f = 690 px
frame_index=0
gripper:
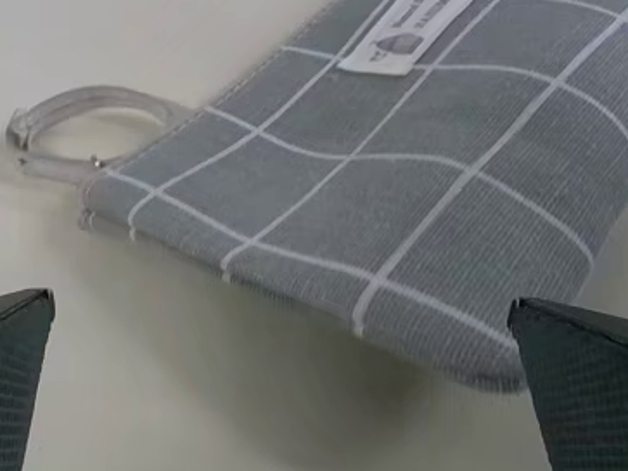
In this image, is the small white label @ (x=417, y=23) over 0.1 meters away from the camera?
Yes
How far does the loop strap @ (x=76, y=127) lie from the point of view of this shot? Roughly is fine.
0.22 meters
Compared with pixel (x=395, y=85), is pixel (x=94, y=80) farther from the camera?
Yes
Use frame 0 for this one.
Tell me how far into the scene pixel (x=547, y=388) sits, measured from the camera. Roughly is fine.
0.10 meters
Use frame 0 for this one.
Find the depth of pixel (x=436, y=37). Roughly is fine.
0.22 meters
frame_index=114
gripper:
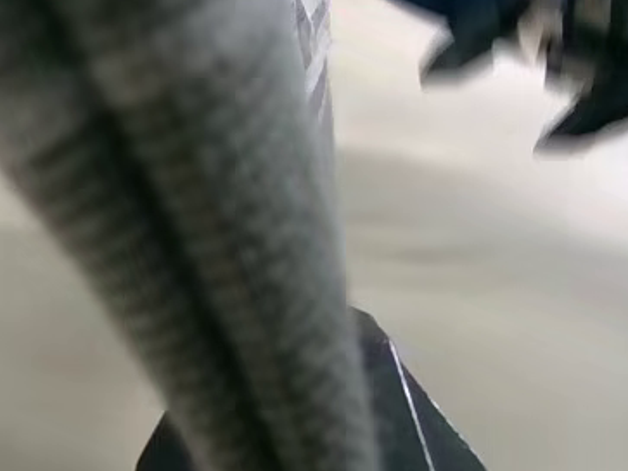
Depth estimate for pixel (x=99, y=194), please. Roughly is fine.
0.05 meters
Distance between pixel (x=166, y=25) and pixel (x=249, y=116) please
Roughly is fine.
0.01 meters
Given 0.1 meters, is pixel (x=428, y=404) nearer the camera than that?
Yes
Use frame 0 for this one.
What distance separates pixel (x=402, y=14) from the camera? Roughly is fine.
0.23 meters
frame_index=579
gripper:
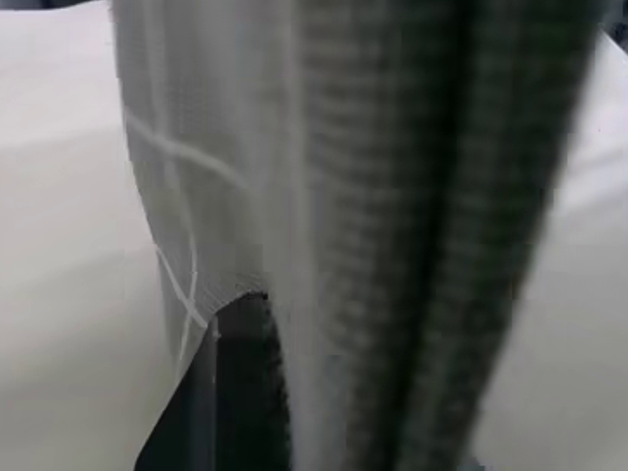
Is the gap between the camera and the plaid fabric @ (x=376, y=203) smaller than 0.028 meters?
No
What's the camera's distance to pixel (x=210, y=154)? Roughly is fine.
0.09 meters
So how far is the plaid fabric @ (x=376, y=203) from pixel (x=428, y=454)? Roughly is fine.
0.02 meters
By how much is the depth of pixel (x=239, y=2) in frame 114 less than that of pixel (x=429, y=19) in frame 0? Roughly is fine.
0.17 meters
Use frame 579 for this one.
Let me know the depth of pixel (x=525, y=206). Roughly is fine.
0.05 meters
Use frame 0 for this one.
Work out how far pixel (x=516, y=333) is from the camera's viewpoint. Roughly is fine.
0.11 meters
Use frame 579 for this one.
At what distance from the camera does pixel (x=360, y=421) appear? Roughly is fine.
0.06 meters
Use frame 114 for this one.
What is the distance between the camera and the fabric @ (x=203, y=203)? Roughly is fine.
0.05 meters
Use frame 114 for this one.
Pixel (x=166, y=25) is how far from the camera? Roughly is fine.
0.05 meters
